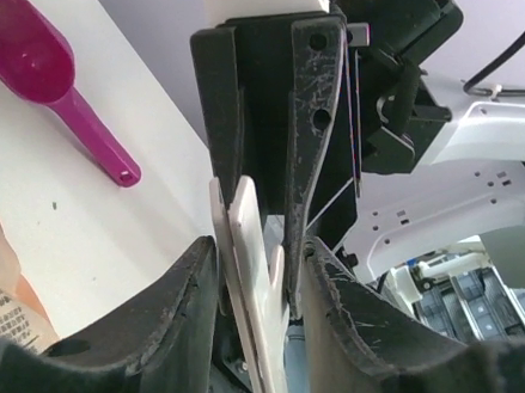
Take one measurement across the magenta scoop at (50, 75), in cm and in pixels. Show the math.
True span: about 5.3 cm
Endpoints: (26, 99), (72, 55)
Span in pixels = sqrt((72 - 26)^2 + (99 - 55)^2) = 64 px
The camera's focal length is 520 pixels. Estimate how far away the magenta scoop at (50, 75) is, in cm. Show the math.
Distance from the camera = focal length * true span / span in pixels = 520 * 5.3 / 64 = 43.1 cm
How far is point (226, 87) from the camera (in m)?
0.223
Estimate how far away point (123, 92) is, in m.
0.597
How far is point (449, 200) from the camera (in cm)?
51.1
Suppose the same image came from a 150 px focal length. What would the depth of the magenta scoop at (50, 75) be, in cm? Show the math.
Distance from the camera = focal length * true span / span in pixels = 150 * 5.3 / 64 = 12.4 cm
